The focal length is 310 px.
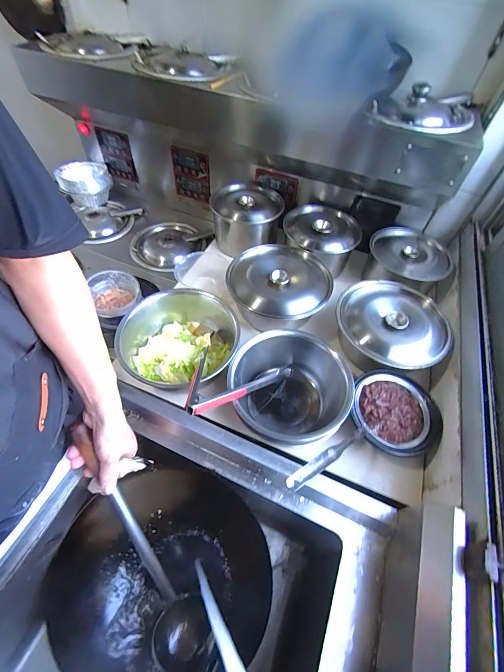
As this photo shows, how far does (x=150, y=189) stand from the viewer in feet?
4.106

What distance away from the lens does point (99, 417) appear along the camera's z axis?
453mm

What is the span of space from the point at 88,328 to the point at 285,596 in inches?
26.63

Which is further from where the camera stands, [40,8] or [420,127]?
[40,8]

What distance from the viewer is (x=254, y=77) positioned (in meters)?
0.893

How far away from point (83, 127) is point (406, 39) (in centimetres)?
110.8

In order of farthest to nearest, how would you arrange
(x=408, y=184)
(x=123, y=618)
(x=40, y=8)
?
1. (x=40, y=8)
2. (x=408, y=184)
3. (x=123, y=618)

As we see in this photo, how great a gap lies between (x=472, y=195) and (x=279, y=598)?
43.34 inches

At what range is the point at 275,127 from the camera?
737mm

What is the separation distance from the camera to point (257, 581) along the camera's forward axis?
641 mm

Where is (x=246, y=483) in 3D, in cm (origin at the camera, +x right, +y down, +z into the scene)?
(-1.0, 26.2, 54.7)

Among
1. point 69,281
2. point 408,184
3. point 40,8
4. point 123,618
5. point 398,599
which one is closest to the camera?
point 69,281

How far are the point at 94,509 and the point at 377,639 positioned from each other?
1.714 ft

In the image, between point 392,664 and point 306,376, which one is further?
point 306,376

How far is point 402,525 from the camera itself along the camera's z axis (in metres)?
0.505

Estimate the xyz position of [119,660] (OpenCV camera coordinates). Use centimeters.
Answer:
(-24.6, 60.0, 56.8)

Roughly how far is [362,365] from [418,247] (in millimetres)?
426

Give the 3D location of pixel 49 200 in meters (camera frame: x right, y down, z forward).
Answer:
(-0.196, -0.132, 0.297)

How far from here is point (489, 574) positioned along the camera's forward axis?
0.354 metres

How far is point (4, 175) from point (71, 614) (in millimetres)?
703

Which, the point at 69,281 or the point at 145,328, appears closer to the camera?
the point at 69,281

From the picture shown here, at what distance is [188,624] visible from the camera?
0.605 meters

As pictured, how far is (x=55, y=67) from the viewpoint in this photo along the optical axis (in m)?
0.933
